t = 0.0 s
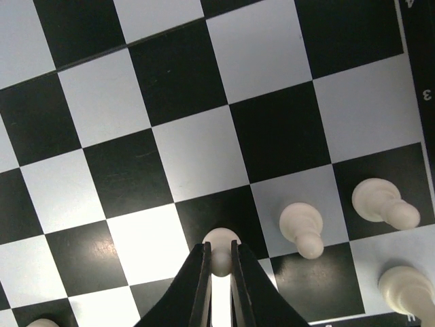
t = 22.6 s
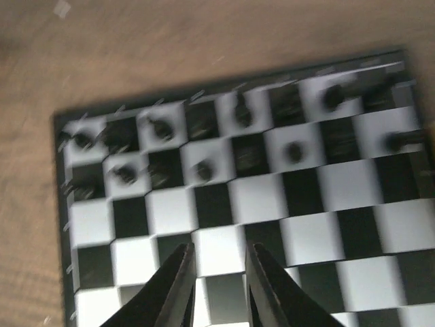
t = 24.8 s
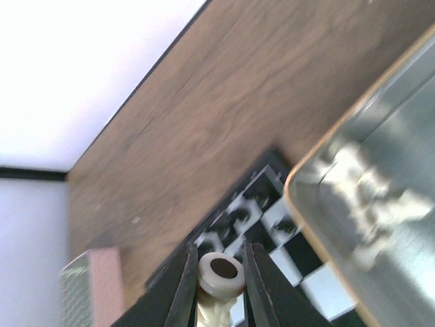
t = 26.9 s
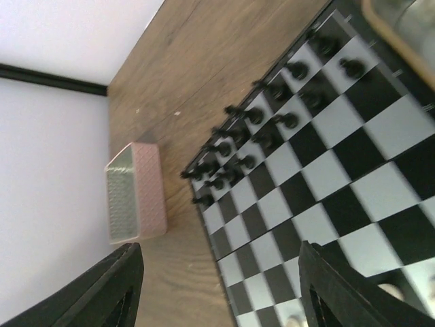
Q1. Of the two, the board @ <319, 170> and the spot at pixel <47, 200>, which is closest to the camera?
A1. the board @ <319, 170>

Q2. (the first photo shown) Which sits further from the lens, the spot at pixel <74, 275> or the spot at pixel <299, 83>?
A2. the spot at pixel <74, 275>

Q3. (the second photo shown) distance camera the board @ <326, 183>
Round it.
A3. 7 in

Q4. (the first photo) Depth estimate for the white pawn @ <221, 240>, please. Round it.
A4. 4 in

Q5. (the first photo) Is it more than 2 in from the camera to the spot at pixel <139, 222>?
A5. yes

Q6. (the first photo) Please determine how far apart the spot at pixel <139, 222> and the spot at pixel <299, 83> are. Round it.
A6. 3 in

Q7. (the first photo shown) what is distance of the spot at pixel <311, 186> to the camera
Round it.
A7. 4 in

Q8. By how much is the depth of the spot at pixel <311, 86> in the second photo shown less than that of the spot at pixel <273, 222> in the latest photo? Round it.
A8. 3 in

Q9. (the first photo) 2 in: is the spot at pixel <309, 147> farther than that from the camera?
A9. yes

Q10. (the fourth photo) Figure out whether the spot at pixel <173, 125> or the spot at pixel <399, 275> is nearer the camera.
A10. the spot at pixel <399, 275>

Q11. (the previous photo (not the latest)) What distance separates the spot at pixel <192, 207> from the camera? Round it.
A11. 14 in

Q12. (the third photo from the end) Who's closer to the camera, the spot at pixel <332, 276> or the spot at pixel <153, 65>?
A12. the spot at pixel <332, 276>

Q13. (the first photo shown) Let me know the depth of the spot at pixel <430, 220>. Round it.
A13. 4 in

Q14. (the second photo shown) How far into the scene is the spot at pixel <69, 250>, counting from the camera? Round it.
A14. 8 in

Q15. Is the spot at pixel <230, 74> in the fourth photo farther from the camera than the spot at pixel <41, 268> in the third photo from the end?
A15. yes

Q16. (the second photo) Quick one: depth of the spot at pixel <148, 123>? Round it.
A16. 8 in

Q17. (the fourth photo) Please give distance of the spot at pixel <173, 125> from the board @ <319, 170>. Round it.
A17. 12 in

